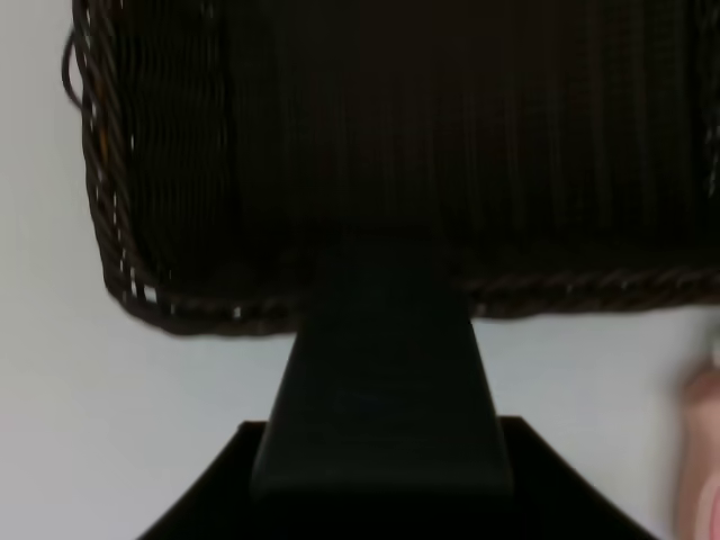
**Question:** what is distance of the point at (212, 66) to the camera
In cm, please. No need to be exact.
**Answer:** 33cm.

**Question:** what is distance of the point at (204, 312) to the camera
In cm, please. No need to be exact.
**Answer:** 25cm.

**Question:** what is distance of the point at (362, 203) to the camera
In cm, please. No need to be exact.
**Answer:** 34cm.

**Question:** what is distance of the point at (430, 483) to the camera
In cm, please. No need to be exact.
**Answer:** 9cm.

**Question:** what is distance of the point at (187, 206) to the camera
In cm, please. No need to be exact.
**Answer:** 29cm.

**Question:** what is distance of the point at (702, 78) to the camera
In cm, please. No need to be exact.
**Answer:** 33cm.

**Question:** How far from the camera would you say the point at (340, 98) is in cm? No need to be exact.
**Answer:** 34cm.

